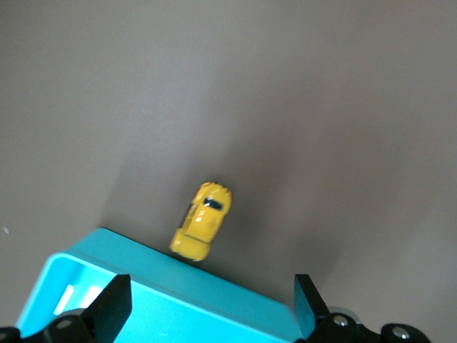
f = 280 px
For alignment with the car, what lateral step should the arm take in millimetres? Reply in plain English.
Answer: Approximately 25 millimeters to the left.
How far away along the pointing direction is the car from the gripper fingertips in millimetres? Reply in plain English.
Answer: It's 173 millimeters.
